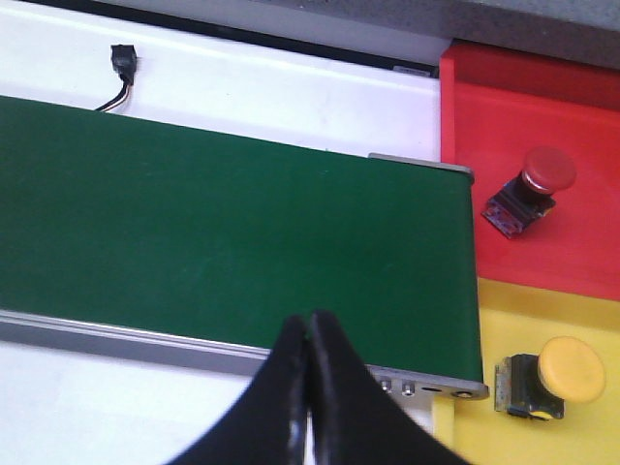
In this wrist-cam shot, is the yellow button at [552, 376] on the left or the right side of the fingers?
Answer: Right
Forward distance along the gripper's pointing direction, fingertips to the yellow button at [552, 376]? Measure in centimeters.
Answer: About 12.8 centimeters
